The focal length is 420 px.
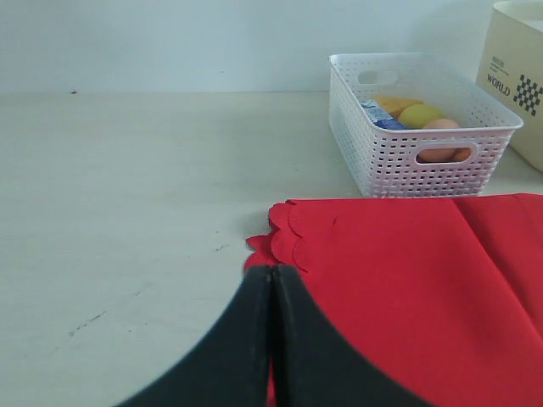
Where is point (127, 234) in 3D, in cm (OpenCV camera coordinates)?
(-13.2, 4.6, 39.0)

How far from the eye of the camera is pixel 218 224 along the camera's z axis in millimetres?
402

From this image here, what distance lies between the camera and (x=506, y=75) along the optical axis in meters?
0.518

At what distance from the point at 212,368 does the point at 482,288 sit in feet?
1.060

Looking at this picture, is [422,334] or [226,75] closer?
[422,334]

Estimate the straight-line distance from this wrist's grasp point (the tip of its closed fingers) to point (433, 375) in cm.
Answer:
21.1

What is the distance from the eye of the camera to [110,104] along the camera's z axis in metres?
0.621

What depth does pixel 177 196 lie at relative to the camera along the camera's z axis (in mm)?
438

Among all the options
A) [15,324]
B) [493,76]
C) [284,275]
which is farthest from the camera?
[493,76]

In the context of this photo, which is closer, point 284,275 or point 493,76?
point 284,275

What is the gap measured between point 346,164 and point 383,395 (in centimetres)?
44.2

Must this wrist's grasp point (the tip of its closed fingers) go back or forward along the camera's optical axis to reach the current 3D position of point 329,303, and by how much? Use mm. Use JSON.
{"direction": "forward", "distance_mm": 202}

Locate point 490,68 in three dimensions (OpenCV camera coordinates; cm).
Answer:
(28.9, -15.2, 55.1)

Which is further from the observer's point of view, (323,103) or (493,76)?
(323,103)

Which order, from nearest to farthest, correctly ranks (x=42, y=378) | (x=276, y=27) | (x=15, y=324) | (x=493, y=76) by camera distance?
1. (x=42, y=378)
2. (x=15, y=324)
3. (x=493, y=76)
4. (x=276, y=27)

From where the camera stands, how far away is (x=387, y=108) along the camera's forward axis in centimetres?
53.9

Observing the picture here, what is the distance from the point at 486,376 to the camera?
276 millimetres

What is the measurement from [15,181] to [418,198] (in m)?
0.425

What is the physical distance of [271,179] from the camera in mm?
466

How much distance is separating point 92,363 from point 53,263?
113mm

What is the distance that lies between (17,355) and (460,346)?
306 millimetres

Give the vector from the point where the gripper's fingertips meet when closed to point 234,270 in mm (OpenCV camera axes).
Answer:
(-31, 41, 234)

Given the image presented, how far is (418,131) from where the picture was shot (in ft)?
1.230

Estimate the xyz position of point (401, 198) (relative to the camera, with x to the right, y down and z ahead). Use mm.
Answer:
(131, 14, 414)

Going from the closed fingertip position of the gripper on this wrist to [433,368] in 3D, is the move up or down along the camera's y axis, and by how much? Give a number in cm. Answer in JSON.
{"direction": "down", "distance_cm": 9.0}

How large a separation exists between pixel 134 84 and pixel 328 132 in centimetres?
31.5

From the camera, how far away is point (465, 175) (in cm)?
42.0
